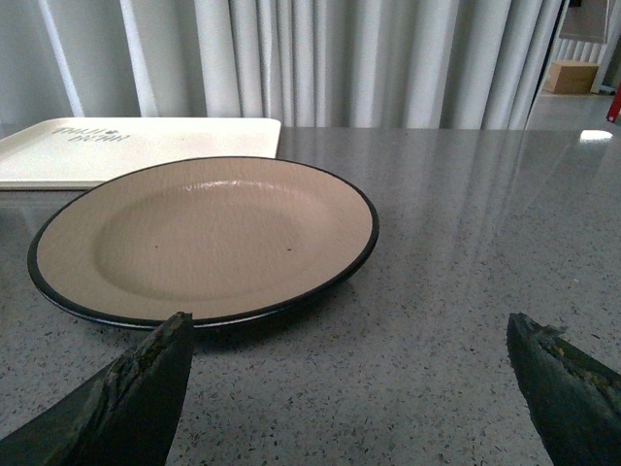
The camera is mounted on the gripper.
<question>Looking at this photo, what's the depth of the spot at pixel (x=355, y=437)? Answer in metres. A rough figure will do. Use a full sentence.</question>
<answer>From where the picture was taken, the spot at pixel (x=355, y=437) is about 0.18 m away.</answer>
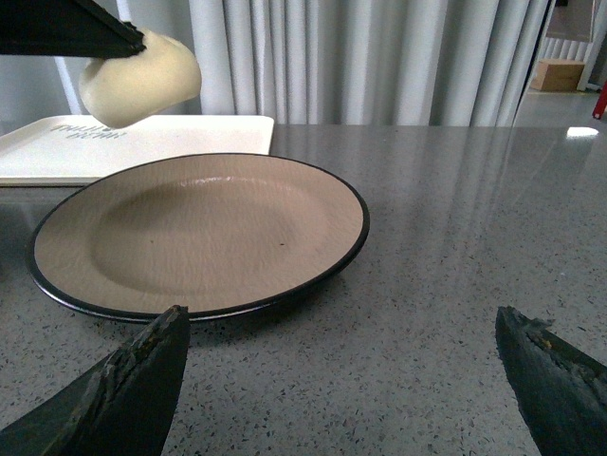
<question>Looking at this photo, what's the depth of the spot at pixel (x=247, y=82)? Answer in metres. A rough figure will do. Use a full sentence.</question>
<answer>From where the picture was taken, the spot at pixel (x=247, y=82) is about 0.62 m away.</answer>
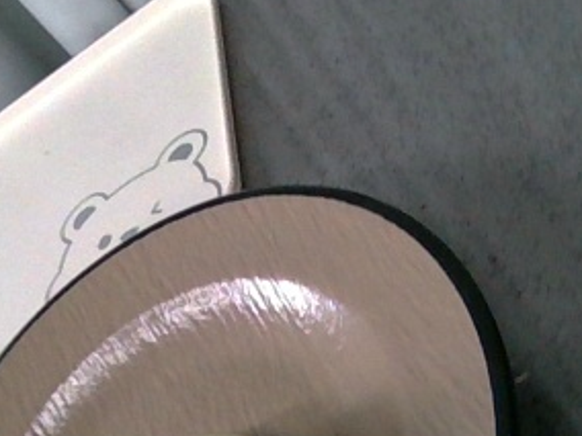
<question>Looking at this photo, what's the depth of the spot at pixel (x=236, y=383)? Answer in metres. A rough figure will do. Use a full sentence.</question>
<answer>From where the picture was taken, the spot at pixel (x=236, y=383) is about 0.27 m away.</answer>
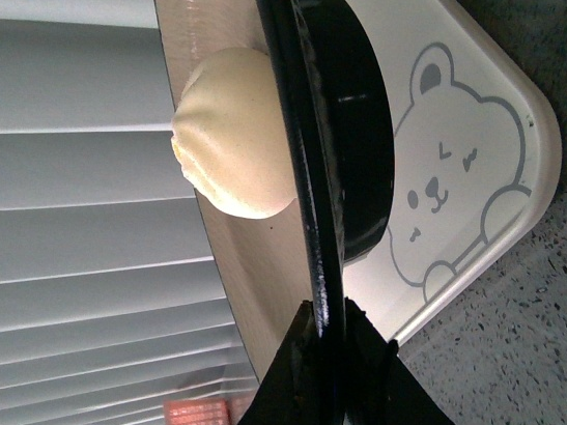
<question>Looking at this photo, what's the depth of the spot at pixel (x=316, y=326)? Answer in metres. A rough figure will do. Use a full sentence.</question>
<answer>From where the picture was taken, the spot at pixel (x=316, y=326) is about 0.08 m away.</answer>
